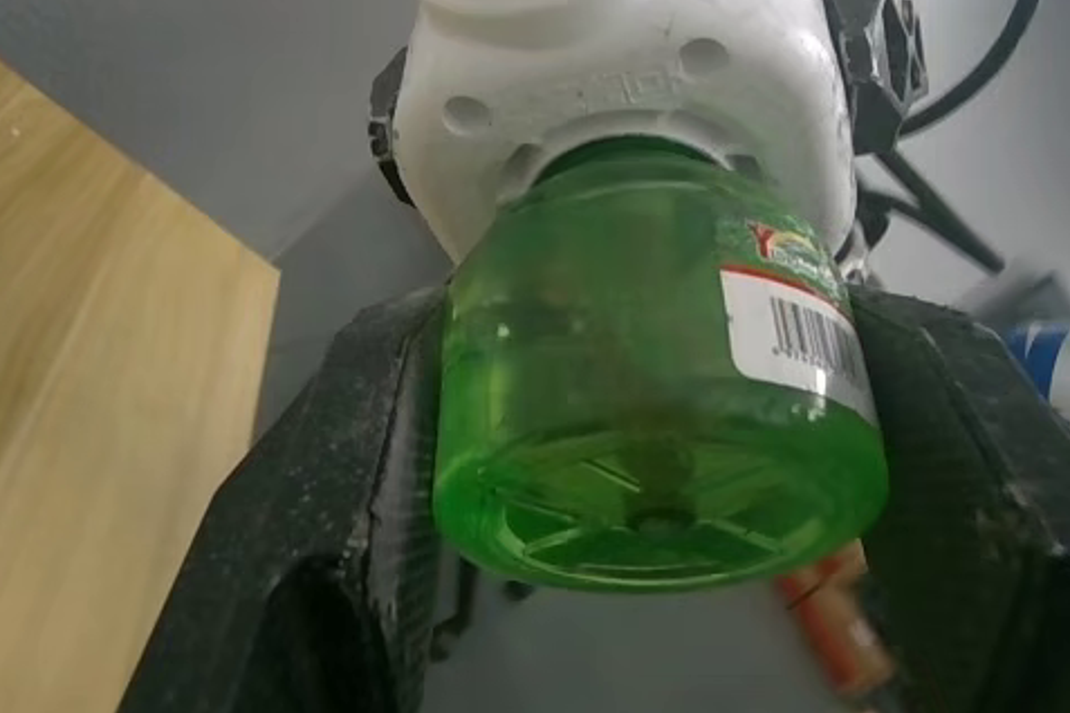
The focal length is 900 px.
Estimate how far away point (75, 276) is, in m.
0.421
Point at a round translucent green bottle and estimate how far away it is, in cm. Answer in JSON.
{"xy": [660, 420], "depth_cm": 6.7}
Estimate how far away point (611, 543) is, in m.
0.081
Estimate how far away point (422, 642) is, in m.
0.078
